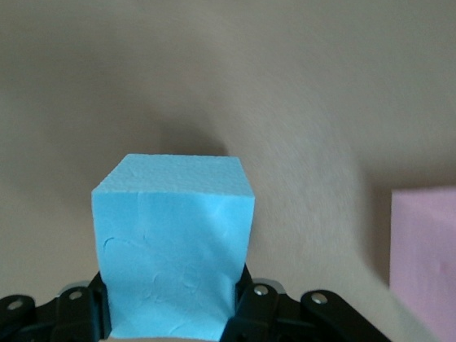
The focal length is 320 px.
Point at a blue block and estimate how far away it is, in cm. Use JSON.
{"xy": [173, 236], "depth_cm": 11.0}
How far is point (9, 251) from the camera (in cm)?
19.6
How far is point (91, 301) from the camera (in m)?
0.110
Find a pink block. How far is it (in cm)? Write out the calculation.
Location: (427, 253)
Endpoints: (422, 188), (422, 322)
Size in pixels = 322 - 188 = 134 px
Physical size ~ 7.0 cm
Distance from the camera = focal length * physical size / size in pixels = 320 * 7.0 / 134 = 16.7 cm
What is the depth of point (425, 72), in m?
0.171
